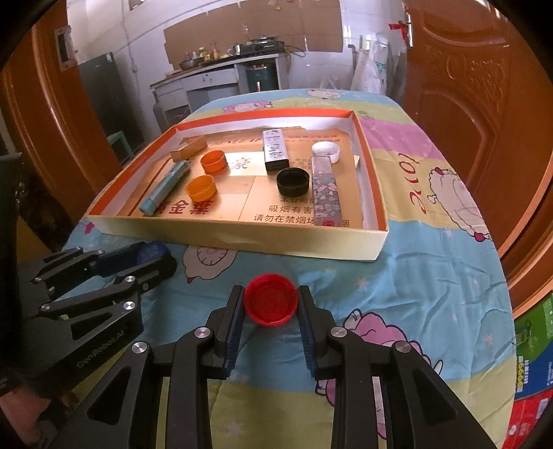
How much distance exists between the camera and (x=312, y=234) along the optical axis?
0.415ft

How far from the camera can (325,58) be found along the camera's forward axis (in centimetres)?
136.9

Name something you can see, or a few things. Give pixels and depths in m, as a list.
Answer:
- black cap (293, 181): 0.186 m
- shallow cardboard tray (242, 241): 0.148 m
- cartoon-printed cloth (432, 276): 0.121 m
- floral lighter (327, 194): 0.156 m
- red cap (271, 304): 0.115 m

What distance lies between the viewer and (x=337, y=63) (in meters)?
1.382

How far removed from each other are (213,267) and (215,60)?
5.827ft

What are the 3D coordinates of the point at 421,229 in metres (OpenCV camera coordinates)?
(0.126, -0.006, 0.148)

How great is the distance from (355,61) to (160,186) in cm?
203.8

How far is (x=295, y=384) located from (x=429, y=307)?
3.87 inches

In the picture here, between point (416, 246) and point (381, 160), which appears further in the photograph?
point (381, 160)

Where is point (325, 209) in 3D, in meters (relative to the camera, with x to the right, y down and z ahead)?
(0.037, -0.019, 0.147)

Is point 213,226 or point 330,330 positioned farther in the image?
point 213,226

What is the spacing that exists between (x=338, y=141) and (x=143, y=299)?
268 millimetres

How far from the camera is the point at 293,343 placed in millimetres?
112

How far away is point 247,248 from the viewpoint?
0.153m

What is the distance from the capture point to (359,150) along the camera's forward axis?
20.3cm

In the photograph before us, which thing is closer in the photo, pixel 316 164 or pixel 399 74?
pixel 316 164

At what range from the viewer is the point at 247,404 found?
91 mm

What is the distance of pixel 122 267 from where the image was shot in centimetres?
14.3
